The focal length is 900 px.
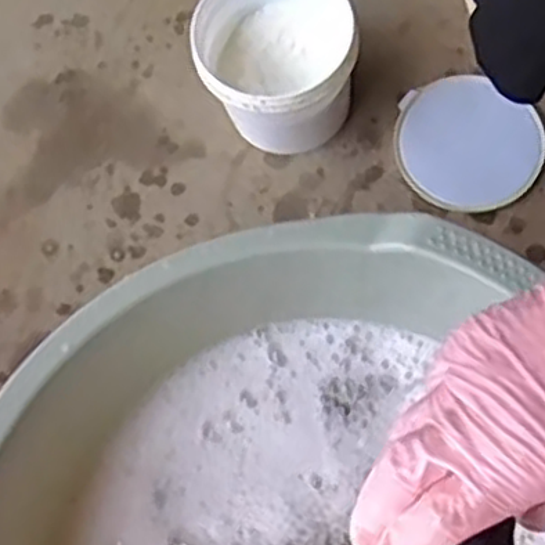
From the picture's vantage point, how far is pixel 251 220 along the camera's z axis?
2.511ft

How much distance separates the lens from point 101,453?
64.8 centimetres

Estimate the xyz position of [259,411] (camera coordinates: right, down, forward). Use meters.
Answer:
(-0.008, 0.096, 0.649)

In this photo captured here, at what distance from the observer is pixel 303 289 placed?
2.151ft

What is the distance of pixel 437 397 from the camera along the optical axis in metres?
0.352

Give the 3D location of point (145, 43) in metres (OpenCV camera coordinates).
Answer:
(-0.118, -0.215, 0.844)

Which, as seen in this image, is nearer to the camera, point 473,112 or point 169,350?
point 169,350

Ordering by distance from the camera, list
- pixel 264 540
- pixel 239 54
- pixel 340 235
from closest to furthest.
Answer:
pixel 340 235, pixel 264 540, pixel 239 54

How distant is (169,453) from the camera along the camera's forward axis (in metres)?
0.644

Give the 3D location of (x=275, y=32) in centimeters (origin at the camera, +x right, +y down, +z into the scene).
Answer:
(0.2, -20.1, 74.4)

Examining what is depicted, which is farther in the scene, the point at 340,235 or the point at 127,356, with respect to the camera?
the point at 127,356

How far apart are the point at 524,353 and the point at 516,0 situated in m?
0.306

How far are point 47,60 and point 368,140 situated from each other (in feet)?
1.017

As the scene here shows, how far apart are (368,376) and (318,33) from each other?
0.278 metres

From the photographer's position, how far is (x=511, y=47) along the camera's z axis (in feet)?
1.871

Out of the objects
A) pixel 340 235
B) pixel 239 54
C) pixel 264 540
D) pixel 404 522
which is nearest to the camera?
pixel 404 522

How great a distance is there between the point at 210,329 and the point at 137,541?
0.480ft

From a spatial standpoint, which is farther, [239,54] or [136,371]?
[239,54]

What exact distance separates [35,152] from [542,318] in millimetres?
587

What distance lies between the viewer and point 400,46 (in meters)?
0.797

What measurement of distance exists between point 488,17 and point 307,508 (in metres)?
0.348

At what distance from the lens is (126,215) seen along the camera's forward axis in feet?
2.581

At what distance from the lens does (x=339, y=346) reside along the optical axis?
2.151 ft
